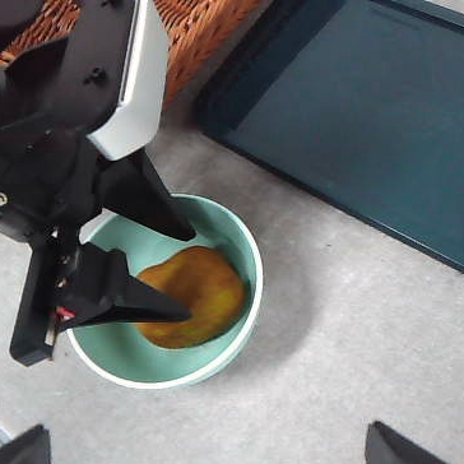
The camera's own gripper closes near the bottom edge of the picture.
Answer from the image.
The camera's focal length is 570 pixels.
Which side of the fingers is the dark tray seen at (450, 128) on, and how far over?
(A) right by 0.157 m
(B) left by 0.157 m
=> (A) right by 0.157 m
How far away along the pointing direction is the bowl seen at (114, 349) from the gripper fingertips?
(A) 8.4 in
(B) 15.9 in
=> (A) 8.4 in
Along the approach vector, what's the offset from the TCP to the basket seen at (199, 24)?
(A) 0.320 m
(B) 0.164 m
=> (A) 0.320 m
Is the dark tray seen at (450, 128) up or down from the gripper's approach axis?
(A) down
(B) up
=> (B) up
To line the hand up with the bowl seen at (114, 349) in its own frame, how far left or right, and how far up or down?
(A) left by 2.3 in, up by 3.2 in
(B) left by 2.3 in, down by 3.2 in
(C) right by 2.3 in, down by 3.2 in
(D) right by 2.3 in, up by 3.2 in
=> (B) left by 2.3 in, down by 3.2 in
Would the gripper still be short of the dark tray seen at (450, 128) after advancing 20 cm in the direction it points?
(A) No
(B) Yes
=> (B) Yes
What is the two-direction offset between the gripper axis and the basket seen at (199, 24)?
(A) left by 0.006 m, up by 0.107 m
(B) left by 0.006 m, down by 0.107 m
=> (A) left by 0.006 m, up by 0.107 m
